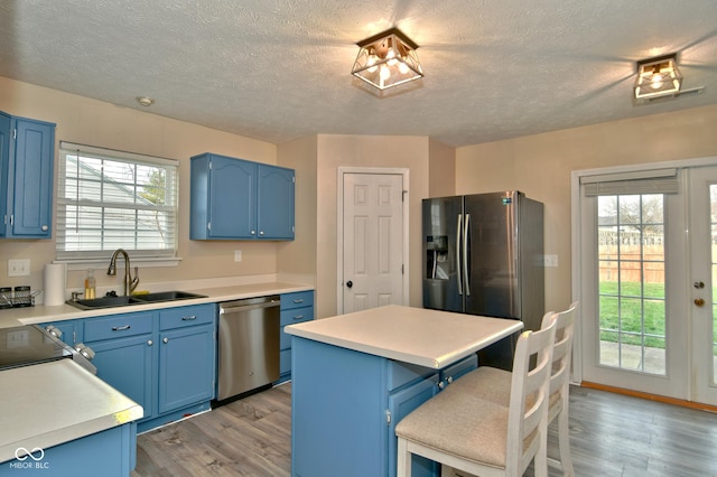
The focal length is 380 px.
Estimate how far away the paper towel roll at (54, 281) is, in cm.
258.6
